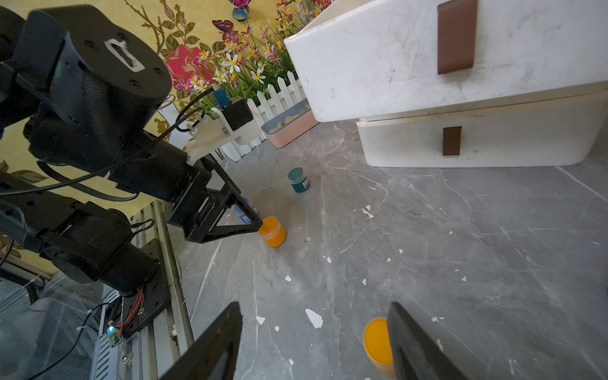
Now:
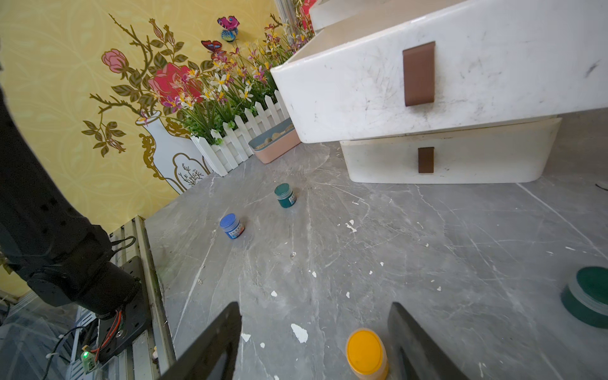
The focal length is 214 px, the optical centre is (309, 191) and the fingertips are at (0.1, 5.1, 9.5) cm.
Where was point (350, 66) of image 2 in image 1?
[374, 29]
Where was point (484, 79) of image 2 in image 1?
[537, 36]
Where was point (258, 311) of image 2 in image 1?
[272, 295]
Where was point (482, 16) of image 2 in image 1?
out of view
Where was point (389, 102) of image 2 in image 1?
[417, 70]
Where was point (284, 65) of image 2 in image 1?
[298, 33]
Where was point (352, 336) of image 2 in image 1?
[370, 324]
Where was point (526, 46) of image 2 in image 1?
out of view
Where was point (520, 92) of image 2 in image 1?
[582, 51]
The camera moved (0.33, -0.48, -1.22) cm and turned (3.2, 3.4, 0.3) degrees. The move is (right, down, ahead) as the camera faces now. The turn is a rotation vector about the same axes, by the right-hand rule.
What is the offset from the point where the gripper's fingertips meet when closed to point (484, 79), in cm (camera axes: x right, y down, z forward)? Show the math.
Match in image 1: (537, 36)
Lens distortion: small, but non-square pixels can throw off triangulation
Estimated depth ≈ 14.7 cm
Right of the camera ≈ 12.0 cm
Down from the camera ≈ -7.2 cm
From the fingertips = (right, down, depth) − fingertips = (12.0, -7.2, 14.7) − (0.1, 5.1, 9.5) = (11.9, -12.3, 5.2) cm
Would closing now pinch that exact spot? no
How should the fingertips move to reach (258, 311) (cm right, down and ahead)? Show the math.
Match in image 1: (272, 295)
Lens distortion: small
Corrected for the turn = (272, 295) rotated by (-3.2, -3.4, -0.3) degrees = (258, 312)
Disparity in y = 312 − 311 = 1 px, too small to triangulate
Estimated depth ≈ 27.1 cm
Right of the camera ≈ -6.5 cm
Down from the camera ≈ 14.3 cm
From the fingertips = (right, down, depth) − fingertips = (-6.5, 14.3, 27.1) − (0.1, 5.1, 9.5) = (-6.6, 9.2, 17.6) cm
Would closing now pinch that exact spot? no
